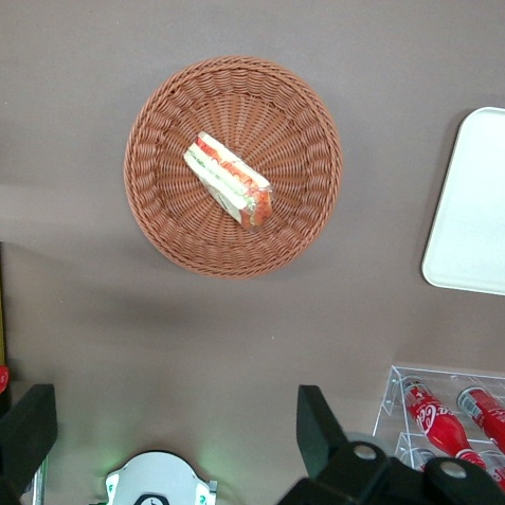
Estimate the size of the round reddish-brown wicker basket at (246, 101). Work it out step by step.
True size ≈ 29.0 cm
Opposite edges: (217, 275), (248, 57)
Apparent size = sqrt((248 - 217)^2 + (275 - 57)^2) = 220 px
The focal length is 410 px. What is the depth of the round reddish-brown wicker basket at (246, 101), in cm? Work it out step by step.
Depth = focal length * true size / apparent size = 410 * 29.0 / 220 = 54.0 cm
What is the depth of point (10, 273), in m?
0.655
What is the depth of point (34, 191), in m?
0.620
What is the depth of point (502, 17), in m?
0.544
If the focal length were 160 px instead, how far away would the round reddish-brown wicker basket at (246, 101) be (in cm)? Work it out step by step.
Depth = focal length * true size / apparent size = 160 * 29.0 / 220 = 21.1 cm
